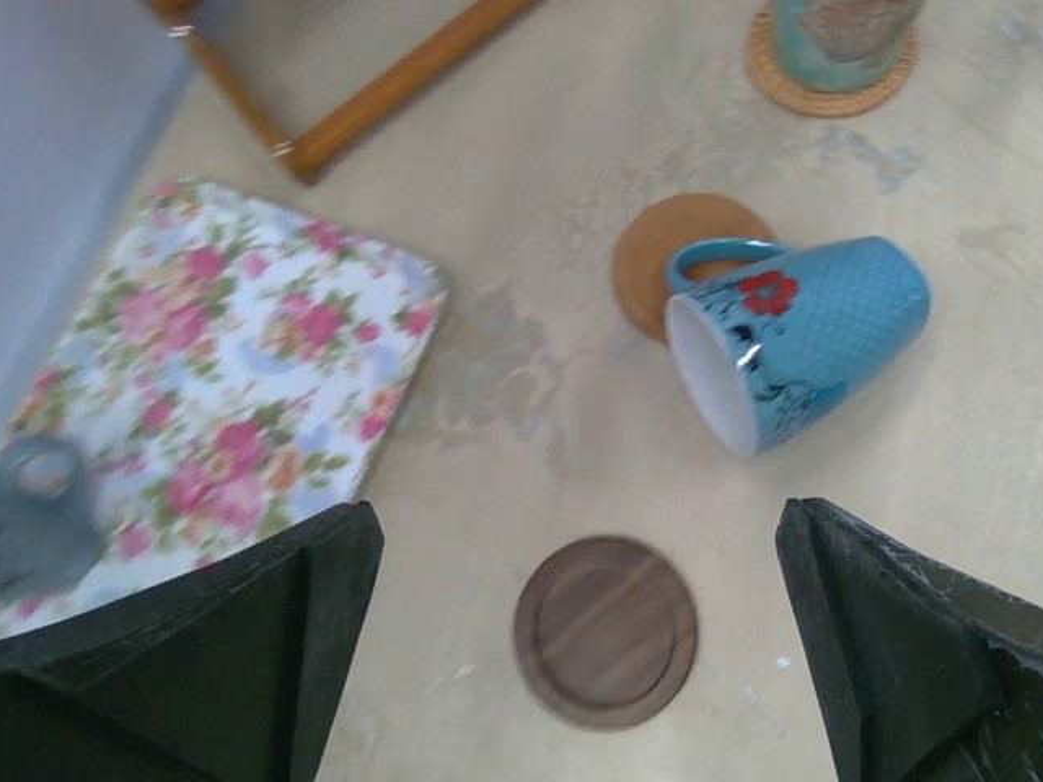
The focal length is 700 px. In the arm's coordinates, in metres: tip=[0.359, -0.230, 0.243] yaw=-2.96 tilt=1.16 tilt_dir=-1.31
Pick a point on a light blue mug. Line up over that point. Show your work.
Light blue mug: at (787, 329)
Where the gripper would land: (678, 583)
Offset right in the image ≈ 0.057 m
Offset up in the image ≈ 0.100 m
Image right, in the arm's axes = (cos(yaw), sin(yaw)) = (cos(-2.96), sin(-2.96)) = (-0.984, -0.181)
Image up, in the arm's axes = (-sin(yaw), cos(yaw)) = (0.181, -0.984)
Move = offset right × image right + offset up × image up = 0.057 × (-0.984, -0.181) + 0.100 × (0.181, -0.984) = (-0.038, -0.109) m
Goal = tip + move = (0.359, -0.230) + (-0.038, -0.109) = (0.321, -0.339) m
Distance to move = √((-0.038)² + (-0.109)²) = 0.115 m
Lined up before the move (within 0.02 m)? 0.115 ≥ 0.02, so no
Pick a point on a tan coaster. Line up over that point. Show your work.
Tan coaster: at (817, 105)
Where the gripper would land: (678, 583)
Offset right in the image ≈ 0.092 m
Offset up in the image ≈ 0.280 m
Image right, in the arm's axes = (cos(yaw), sin(yaw)) = (cos(-2.96), sin(-2.96)) = (-0.984, -0.181)
Image up, in the arm's axes = (-sin(yaw), cos(yaw)) = (0.181, -0.984)
Move = offset right × image right + offset up × image up = 0.092 × (-0.984, -0.181) + 0.280 × (0.181, -0.984) = (-0.040, -0.292) m
Goal = tip + move = (0.359, -0.230) + (-0.040, -0.292) = (0.319, -0.522) m
Distance to move = √((-0.040)² + (-0.292)²) = 0.295 m
Lined up before the move (within 0.02 m)? 0.295 ≥ 0.02, so no
